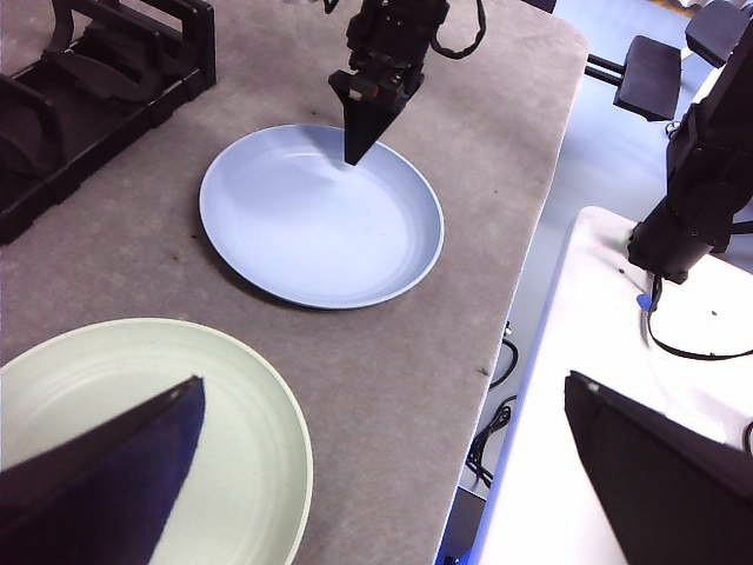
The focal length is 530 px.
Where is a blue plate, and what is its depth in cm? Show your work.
Pixel: (312, 224)
Opposite edges: (200, 217), (442, 217)
Apparent size = 442 − 200 = 242 px
True size ≈ 20.1 cm
Distance = focal length × true size / apparent size = 530 × 20.1 / 242 = 44.0 cm
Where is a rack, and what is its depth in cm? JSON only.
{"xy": [82, 94], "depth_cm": 46.5}
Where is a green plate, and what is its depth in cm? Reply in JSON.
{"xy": [118, 389], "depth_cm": 33.7}
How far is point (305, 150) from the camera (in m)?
0.50
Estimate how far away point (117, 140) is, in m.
0.44
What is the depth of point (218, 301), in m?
0.39
